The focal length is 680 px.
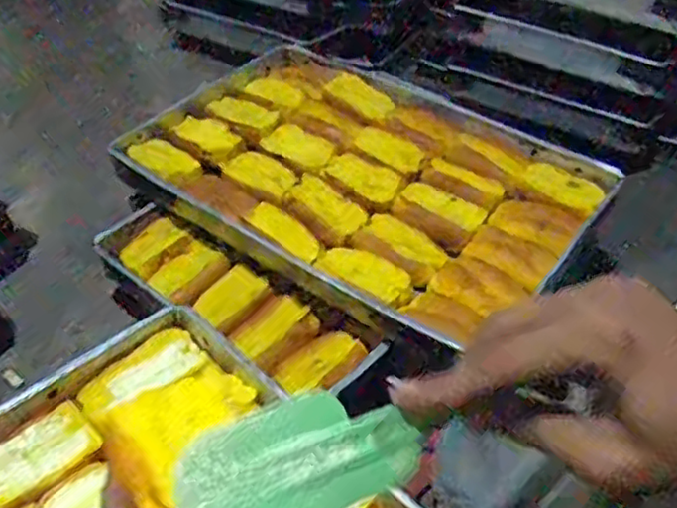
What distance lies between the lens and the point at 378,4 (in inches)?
54.07

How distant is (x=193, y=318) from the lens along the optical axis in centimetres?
65.9

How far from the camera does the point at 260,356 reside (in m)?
0.911

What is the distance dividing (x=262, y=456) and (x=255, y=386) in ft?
1.209

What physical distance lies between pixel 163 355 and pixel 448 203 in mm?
454

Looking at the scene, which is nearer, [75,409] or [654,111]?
[75,409]

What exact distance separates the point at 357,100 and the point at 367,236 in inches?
13.15

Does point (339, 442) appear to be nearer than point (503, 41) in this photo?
Yes

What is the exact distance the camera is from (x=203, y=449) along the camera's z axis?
0.802 feet

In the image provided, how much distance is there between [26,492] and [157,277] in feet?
1.395

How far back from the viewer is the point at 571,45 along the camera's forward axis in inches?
47.57

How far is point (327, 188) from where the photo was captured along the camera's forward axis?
95.9 centimetres

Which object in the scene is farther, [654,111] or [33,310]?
[654,111]

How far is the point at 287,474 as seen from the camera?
25.3cm

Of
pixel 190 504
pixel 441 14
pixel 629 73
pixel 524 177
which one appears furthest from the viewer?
pixel 441 14

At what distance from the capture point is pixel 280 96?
3.664ft

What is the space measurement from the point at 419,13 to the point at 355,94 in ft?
1.063

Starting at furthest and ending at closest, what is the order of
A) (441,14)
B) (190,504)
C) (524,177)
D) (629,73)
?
(441,14), (629,73), (524,177), (190,504)

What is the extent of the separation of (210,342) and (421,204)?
0.402m

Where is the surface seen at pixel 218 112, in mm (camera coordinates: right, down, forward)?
(-191, -225, 1079)

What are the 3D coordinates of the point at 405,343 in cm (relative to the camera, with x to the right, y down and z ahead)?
(7.6, 10.2, 76.9)

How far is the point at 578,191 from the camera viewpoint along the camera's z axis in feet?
3.171

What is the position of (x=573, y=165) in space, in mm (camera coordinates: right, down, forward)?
(341, -129, 985)
